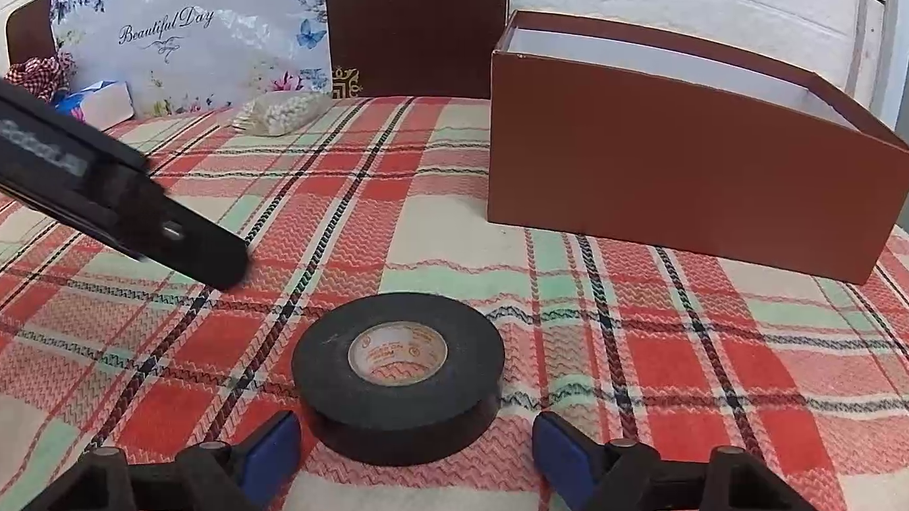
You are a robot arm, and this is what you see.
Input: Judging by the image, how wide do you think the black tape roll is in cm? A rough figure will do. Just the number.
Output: 7
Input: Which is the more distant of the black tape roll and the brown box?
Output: brown box
